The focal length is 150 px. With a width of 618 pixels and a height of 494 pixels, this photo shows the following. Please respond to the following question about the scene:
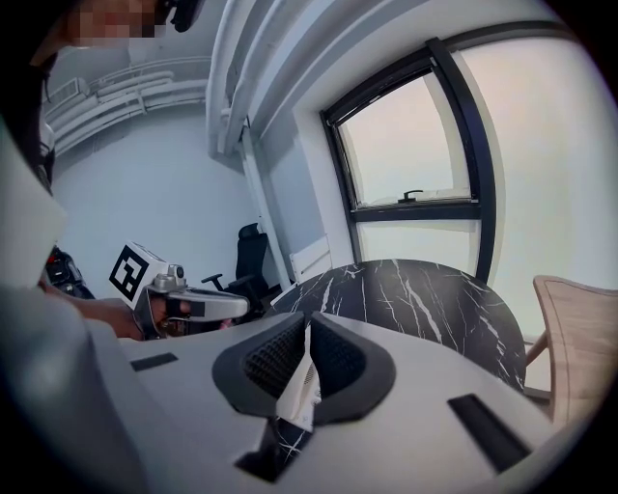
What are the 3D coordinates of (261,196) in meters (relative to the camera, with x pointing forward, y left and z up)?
(1.388, 0.492, 0.473)

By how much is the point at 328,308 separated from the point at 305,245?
0.88 metres

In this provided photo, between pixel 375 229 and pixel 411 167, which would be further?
pixel 375 229

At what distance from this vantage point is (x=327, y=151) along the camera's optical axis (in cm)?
103.4

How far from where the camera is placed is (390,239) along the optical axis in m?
1.00

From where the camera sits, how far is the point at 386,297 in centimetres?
44.1

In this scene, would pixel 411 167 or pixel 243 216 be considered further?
pixel 243 216

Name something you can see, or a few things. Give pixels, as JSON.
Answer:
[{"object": "telephone", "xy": [300, 391]}]

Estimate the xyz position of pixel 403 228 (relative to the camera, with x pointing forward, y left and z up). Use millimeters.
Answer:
(893, -626, 104)

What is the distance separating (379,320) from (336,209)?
88.1 cm

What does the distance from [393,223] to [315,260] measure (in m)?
0.61

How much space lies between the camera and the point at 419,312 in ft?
1.10

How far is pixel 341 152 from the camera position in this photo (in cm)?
101.3

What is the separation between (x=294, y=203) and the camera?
1.25 meters

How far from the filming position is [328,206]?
105.8cm

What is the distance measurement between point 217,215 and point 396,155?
182.5 cm

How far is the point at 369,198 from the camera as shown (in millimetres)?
1060

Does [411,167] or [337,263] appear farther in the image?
[337,263]
